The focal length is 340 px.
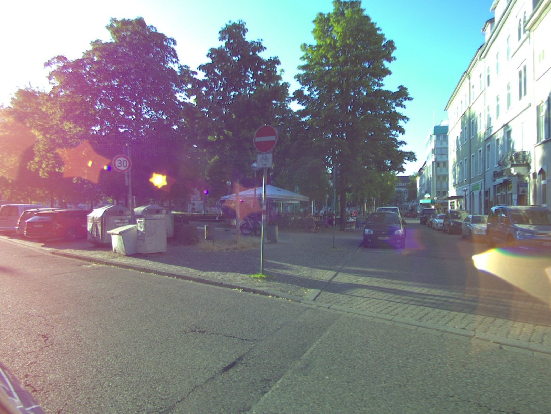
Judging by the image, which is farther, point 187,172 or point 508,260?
point 187,172

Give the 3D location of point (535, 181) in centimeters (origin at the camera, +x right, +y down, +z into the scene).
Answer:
(1650, -156, 2173)

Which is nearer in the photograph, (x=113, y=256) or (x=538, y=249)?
(x=113, y=256)

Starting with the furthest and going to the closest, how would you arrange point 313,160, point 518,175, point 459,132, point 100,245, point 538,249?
point 459,132 > point 518,175 > point 313,160 > point 100,245 > point 538,249

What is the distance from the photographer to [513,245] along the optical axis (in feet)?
40.2

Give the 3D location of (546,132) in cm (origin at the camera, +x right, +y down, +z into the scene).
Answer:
(1579, -420, 1991)

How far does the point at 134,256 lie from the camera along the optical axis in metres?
10.7

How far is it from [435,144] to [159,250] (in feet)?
250

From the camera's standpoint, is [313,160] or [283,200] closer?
[313,160]

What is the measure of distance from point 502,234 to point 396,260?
20.3 ft

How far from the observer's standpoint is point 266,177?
2698cm

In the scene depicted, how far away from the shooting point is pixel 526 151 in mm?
23141

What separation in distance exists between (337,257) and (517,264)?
4989mm

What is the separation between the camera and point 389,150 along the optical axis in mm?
22224

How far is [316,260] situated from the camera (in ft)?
32.8

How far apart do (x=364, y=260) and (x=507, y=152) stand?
23783 millimetres

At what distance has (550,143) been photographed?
19.7m

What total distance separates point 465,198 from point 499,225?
31.3 metres

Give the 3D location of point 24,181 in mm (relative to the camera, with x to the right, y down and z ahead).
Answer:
(-19343, -1893, 26554)

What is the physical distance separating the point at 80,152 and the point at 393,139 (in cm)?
1831

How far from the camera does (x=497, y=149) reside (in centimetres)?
3005

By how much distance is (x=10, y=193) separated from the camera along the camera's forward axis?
31.9 meters

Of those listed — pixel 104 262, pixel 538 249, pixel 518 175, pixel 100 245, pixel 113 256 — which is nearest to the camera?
pixel 104 262
